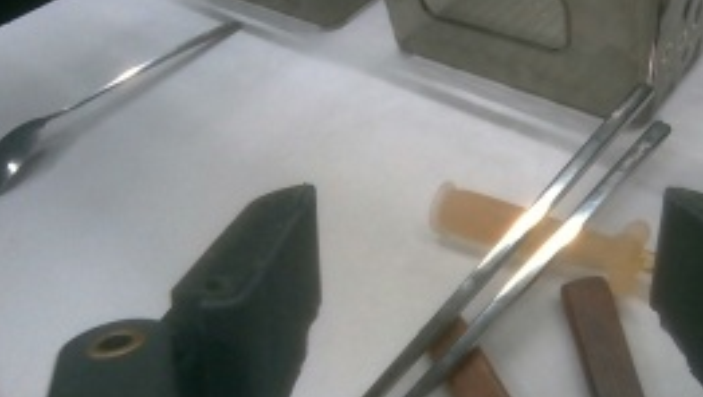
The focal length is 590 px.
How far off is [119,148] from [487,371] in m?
0.246

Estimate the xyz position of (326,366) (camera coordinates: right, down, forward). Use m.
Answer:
(-0.008, 0.059, 0.209)

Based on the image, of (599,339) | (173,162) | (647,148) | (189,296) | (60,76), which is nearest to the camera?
(189,296)

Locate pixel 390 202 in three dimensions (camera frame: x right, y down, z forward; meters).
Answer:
(0.018, 0.002, 0.254)

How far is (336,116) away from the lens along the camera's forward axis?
0.306m

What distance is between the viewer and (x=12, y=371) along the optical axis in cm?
25.1

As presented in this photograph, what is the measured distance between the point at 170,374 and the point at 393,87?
10.29 inches

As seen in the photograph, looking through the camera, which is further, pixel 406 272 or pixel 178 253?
pixel 178 253

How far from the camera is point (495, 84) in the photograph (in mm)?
288

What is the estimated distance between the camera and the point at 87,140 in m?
0.354

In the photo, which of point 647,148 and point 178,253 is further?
point 178,253

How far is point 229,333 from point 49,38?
0.469 m

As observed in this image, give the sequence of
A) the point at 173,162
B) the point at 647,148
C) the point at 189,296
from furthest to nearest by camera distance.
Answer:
the point at 173,162, the point at 647,148, the point at 189,296

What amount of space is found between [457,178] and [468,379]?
0.323 ft

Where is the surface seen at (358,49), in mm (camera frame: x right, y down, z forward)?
(5, -88, 345)

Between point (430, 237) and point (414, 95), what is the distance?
0.316ft

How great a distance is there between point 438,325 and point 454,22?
15.6cm

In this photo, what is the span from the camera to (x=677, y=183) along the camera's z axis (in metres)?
0.215

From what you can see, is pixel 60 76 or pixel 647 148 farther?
pixel 60 76

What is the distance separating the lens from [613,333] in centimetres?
17.4

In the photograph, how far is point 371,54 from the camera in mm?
337

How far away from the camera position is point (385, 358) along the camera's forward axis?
0.204m

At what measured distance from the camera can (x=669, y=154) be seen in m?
0.226
